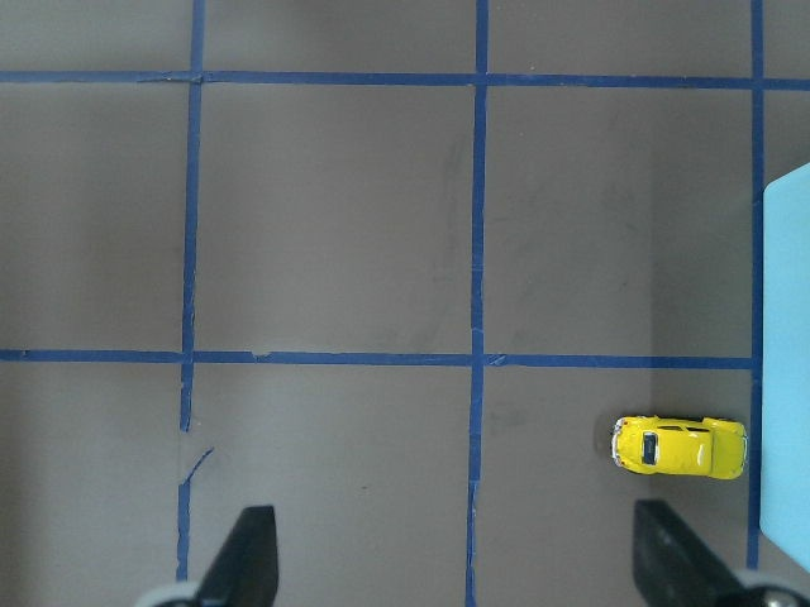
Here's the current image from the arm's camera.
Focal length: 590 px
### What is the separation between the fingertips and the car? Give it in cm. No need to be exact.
~36 cm

